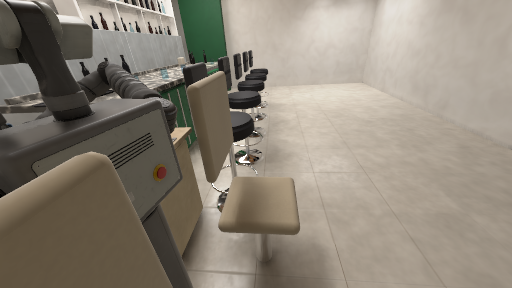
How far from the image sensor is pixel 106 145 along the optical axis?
377mm

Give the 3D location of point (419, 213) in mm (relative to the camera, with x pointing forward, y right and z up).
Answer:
(1691, 1455, -618)

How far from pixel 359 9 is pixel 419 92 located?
351.9cm

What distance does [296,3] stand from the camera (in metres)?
5.91

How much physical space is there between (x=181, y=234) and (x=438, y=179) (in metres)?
2.65

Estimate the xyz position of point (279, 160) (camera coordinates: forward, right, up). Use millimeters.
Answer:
(2596, 321, -225)

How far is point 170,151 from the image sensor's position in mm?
556

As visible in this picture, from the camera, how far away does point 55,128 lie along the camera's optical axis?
0.34 meters

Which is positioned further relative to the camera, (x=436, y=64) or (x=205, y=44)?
(x=205, y=44)

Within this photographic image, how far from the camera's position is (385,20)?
529.0 centimetres

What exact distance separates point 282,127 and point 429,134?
232.4cm

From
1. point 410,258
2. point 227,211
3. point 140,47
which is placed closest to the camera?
point 227,211

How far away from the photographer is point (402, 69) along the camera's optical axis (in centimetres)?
460.2

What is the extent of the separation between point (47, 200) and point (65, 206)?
18 millimetres

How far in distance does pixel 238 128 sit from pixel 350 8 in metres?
6.73

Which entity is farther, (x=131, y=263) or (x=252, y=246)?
(x=252, y=246)

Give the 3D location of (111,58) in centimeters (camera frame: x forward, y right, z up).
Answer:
(264.7, -201.2, 119.1)

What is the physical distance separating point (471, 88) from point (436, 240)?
9.776 ft

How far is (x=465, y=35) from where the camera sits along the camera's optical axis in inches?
120.71

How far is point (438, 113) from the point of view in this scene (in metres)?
3.59

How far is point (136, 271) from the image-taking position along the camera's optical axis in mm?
311

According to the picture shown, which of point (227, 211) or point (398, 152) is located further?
point (398, 152)

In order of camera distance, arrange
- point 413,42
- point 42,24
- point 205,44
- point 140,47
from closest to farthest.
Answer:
point 42,24 < point 140,47 < point 413,42 < point 205,44
